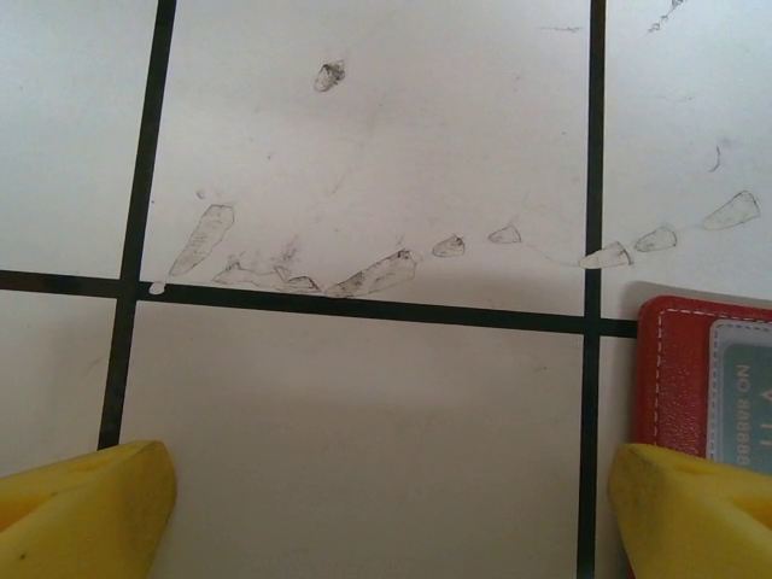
The thin credit card lies to the gripper's right.
Measured along the approach axis, the fingertips are short of the thin credit card by 0.6 inches.
